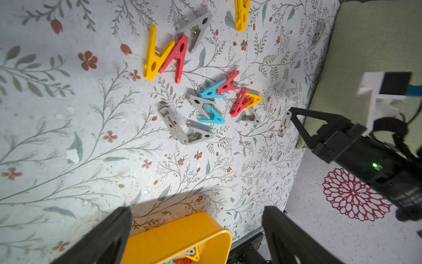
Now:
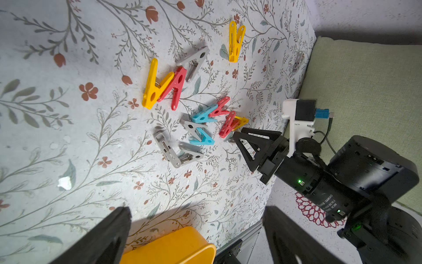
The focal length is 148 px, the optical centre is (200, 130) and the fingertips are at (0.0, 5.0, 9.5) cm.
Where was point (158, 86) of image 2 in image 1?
[159, 55]
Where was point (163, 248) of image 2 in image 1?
[176, 231]
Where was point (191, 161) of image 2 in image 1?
[200, 141]
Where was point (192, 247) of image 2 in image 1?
[206, 231]
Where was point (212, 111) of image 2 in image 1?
[220, 86]
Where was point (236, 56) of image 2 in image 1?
[243, 23]
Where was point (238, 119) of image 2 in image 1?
[251, 97]
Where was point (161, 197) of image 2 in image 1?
[171, 178]
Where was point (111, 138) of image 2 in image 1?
[115, 112]
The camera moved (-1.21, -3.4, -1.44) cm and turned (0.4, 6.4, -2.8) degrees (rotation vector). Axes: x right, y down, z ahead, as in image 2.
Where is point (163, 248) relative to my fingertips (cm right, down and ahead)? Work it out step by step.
In image 1: (176, 231)
Lens distortion: small, but non-square pixels can throw off triangulation
Estimated depth ~ 25.8 cm
Right of the camera ~ -6.4 cm
Down from the camera ~ 19.2 cm
From the fingertips = (right, down, depth) - fingertips = (-6.4, 19.2, 25.8) - (0.0, 5.0, 9.5) = (-6.4, 14.2, 16.3) cm
Between the fingers? no
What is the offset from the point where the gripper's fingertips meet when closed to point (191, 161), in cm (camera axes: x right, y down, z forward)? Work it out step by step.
In image 1: (200, 141)
Lens distortion: small
With the camera's turn undone = (200, 141) rotated by (-0.4, -6.4, 2.8) degrees = (183, 142)
Disparity in y = 142 - 161 = -19 px
Pixels from centre = 142 - 130 = 12 px
Depth = (focal length * move down - pixels from centre * move ahead) / disparity = (148 * (-3.4) - 12 * (-1.44)) / (-19) = (-503.2 - (-17.28)) / (-19) = -485.92 / (-19) = 25.6 cm
Right of the camera ~ -1.7 cm
Down from the camera ~ 5.0 cm
From the fingertips = (right, down, depth) - fingertips = (-1.7, 5.0, 25.6) - (0.0, 5.0, 9.5) = (-1.7, 0.0, 16.1) cm
Between the fingers? no
